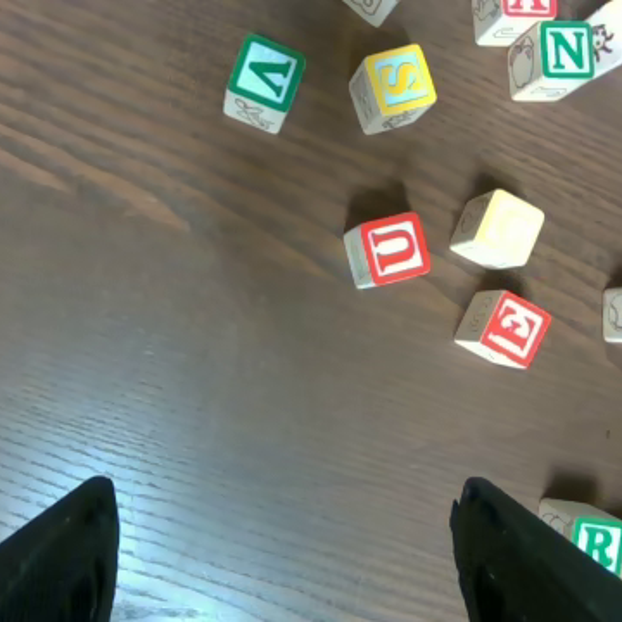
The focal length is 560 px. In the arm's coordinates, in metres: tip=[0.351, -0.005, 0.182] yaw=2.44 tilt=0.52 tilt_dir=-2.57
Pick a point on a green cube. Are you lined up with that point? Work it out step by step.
Green cube: at (265, 80)
Where the gripper would land: (215, 394)
Error right in the image ≈ 0.018 m
Error up in the image ≈ 0.147 m
Image right, in the arm's axes = (cos(yaw), sin(yaw)) = (cos(2.44), sin(2.44)) = (-0.764, 0.645)
Image up, in the arm's axes = (-sin(yaw), cos(yaw)) = (-0.645, -0.764)
Move = error right × image right + error up × image up = 0.018 × (-0.764, 0.645) + 0.147 × (-0.645, -0.764) = (-0.109, -0.101) m
Goal = tip + move = (0.351, -0.005) + (-0.109, -0.101) = (0.242, -0.106) m
Length of the move = √((-0.109)² + (-0.101)²) = 0.149 m
Lined up (within 0.02 m)? 0.149 ≥ 0.02, so no
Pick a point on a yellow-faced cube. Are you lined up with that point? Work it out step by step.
Yellow-faced cube: at (498, 227)
Where the gripper would land: (215, 394)
Error right in the image ≈ 0.134 m
Error up in the image ≈ 0.085 m
Image right, in the arm's axes = (cos(yaw), sin(yaw)) = (cos(2.44), sin(2.44)) = (-0.764, 0.645)
Image up, in the arm's axes = (-sin(yaw), cos(yaw)) = (-0.645, -0.764)
Move = error right × image right + error up × image up = 0.134 × (-0.764, 0.645) + 0.085 × (-0.645, -0.764) = (-0.157, 0.021) m
Goal = tip + move = (0.351, -0.005) + (-0.157, 0.021) = (0.194, 0.016) m
Length of the move = √((-0.157)² + 0.021²) = 0.158 m
Lined up (within 0.02 m)? 0.158 ≥ 0.02, so no
